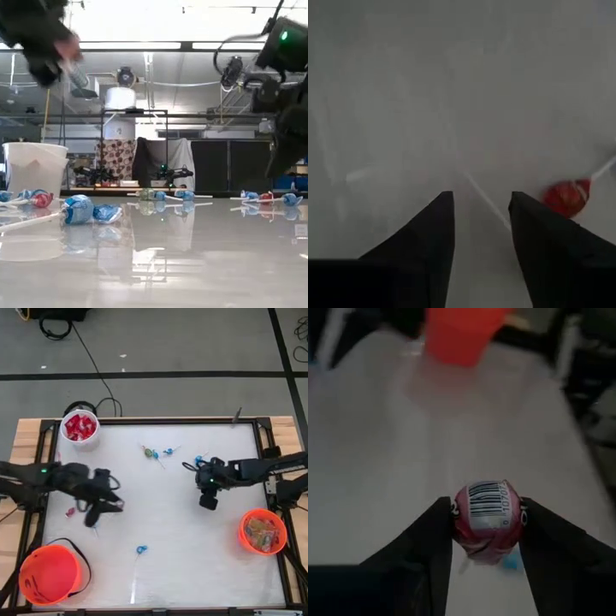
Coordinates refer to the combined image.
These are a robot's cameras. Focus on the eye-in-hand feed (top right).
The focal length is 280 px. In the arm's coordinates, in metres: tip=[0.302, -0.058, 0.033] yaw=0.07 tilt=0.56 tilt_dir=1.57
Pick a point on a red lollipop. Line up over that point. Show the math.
Red lollipop: at (568, 196)
Spot straight below the gripper: (474, 205)
Offset right in the picture ≈ 0.045 m
Offset up in the picture ≈ 0.005 m
Picture right, in the arm's axes = (cos(yaw), sin(yaw)) = (cos(0.07), sin(0.07)) = (0.998, 0.070)
Picture up, in the arm's axes = (-sin(yaw), cos(yaw)) = (-0.070, 0.998)
Move = offset right × picture right + offset up × picture up = 0.045 × (0.998, 0.070) + 0.005 × (-0.070, 0.998) = (0.045, 0.008) m
Target = tip + move = (0.302, -0.058) + (0.045, 0.008) = (0.347, -0.050) m
Distance to move = √(0.045² + 0.008²) = 0.046 m
Already lined up (within 0.02 m)? 0.046 ≥ 0.02, so no
